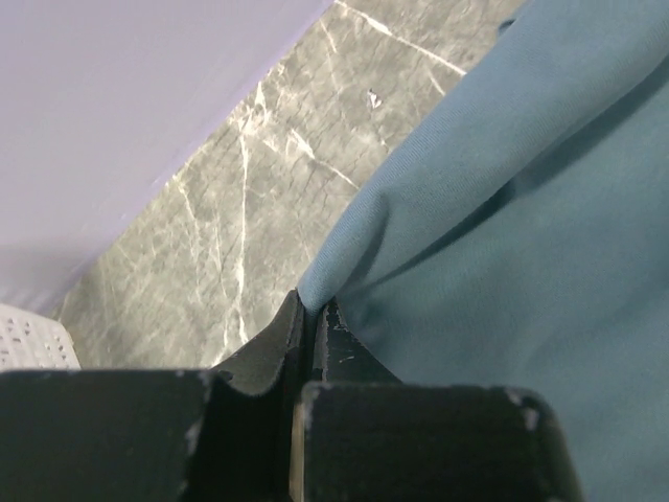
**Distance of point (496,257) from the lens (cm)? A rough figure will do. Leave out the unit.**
17

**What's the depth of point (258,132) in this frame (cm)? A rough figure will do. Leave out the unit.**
32

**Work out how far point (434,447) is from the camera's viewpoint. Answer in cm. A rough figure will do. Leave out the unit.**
3

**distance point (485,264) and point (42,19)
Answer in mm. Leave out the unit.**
268

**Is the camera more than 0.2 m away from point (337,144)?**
Yes

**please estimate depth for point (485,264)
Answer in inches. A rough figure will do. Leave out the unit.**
7

